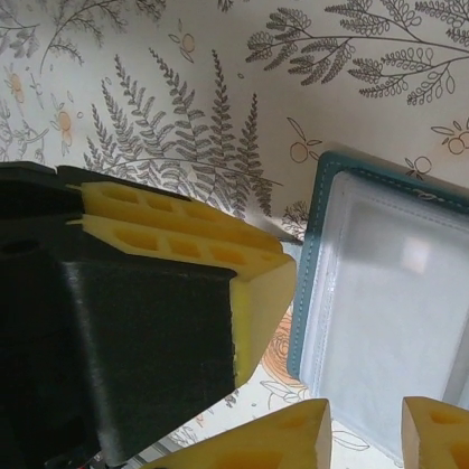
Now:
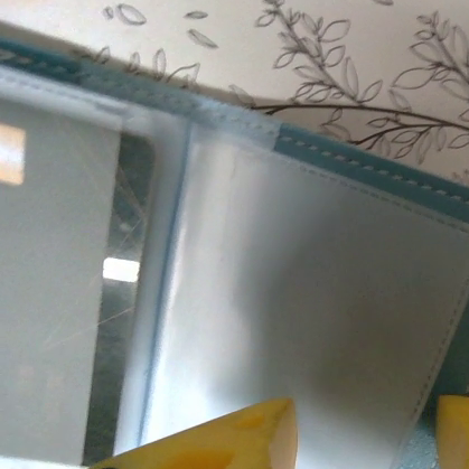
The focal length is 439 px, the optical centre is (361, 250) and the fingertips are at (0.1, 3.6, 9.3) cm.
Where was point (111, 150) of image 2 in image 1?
out of view
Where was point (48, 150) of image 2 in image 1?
[442, 256]
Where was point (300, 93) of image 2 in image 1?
out of view
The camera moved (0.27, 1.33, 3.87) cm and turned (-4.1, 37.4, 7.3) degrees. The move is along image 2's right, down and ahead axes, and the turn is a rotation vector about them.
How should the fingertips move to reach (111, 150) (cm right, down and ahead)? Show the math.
Same point in image 1: out of view, so can't triangulate
Estimated depth ≈ 8.8 cm
Right of the camera = (x - centre x) · depth / focal length = (111 - 361) · 8.8 / 439 = -5.0 cm
Down from the camera = (y - centre y) · depth / focal length = (150 - 250) · 8.8 / 439 = -2.0 cm
Offset = (right, down, depth) - fingertips = (-5.0, -2.0, 8.8) - (0.1, 3.6, 9.3) = (-5.1, -5.6, -0.5) cm
Between the fingers? no
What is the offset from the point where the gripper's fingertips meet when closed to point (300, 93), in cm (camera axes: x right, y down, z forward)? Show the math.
Same point in image 1: out of view, so can't triangulate
Estimated depth ≈ 9.5 cm
Right of the camera = (x - centre x) · depth / focal length = (300 - 361) · 9.5 / 439 = -1.3 cm
Down from the camera = (y - centre y) · depth / focal length = (93 - 250) · 9.5 / 439 = -3.4 cm
Offset = (right, down, depth) - fingertips = (-1.3, -3.4, 9.5) - (0.1, 3.6, 9.3) = (-1.4, -7.0, 0.2) cm
Between the fingers? no
